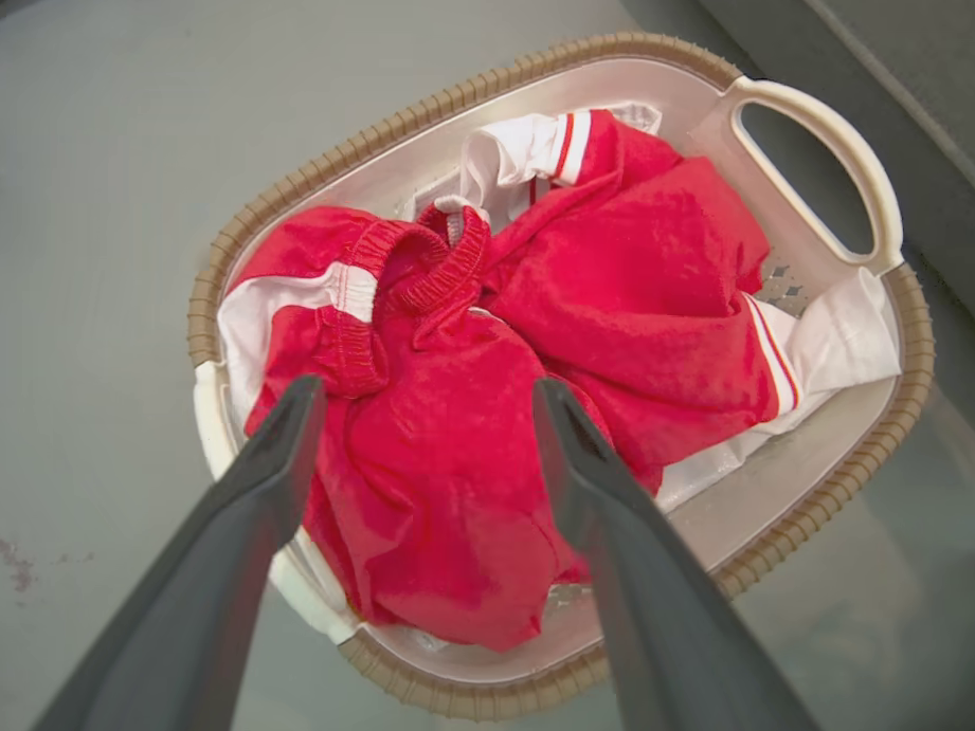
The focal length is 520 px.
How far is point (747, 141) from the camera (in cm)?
26.0
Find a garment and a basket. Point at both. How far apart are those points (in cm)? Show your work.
Garment: at (349, 299), depth: about 22.8 cm
Basket: at (754, 516), depth: about 21.7 cm
Gap across the image: about 19.7 cm
Depth gap = 22.8 - 21.7 = 1.1 cm
Straight-line distance = sqrt(gap across the image^2 + depth gap^2) = sqrt(19.7^2 + 1.1^2) = 19.7 cm
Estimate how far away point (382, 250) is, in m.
0.226
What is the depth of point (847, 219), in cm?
39.7
